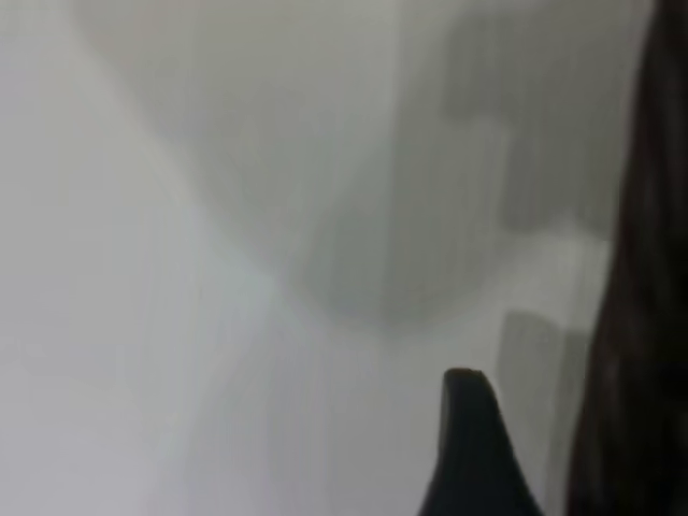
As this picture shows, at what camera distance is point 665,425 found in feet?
0.42

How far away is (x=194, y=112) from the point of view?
0.777 ft

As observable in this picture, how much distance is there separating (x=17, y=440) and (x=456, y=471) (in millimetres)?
258

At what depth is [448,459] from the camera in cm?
9.5

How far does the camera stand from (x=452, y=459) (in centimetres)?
9.4

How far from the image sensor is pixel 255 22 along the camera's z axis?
0.22 meters

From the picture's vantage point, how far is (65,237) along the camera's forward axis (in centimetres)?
26.8

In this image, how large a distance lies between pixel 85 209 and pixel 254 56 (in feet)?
0.31

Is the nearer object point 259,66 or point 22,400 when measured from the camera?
point 259,66

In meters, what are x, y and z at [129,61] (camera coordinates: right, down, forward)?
(-0.082, -0.076, 0.247)

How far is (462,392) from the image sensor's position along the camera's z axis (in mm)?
114

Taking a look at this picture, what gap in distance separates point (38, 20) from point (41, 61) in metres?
0.02

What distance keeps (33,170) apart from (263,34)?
11.9 centimetres

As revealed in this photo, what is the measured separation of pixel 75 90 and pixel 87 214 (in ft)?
0.16

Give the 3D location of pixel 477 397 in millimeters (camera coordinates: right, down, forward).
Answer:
(22, 22, 113)

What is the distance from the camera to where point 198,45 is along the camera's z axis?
234 millimetres

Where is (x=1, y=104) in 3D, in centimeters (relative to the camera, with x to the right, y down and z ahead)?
(-14.7, -6.8, 27.9)

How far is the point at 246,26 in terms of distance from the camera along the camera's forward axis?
0.23 metres
